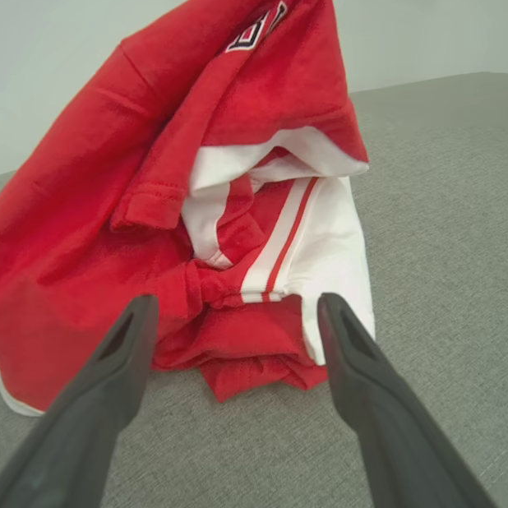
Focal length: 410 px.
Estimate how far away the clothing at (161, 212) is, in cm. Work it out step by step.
Real span ≈ 13.6 cm
Opposite edges: (148, 26), (173, 368)
Span in pixels = √((173 - 148)² + (368 - 26)²) = 343 px
Depth = focal length · real span / span in pixels = 410 · 13.6 / 343 = 16.3 cm
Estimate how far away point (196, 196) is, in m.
0.169
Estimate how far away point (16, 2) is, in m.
0.407
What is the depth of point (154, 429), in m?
0.179
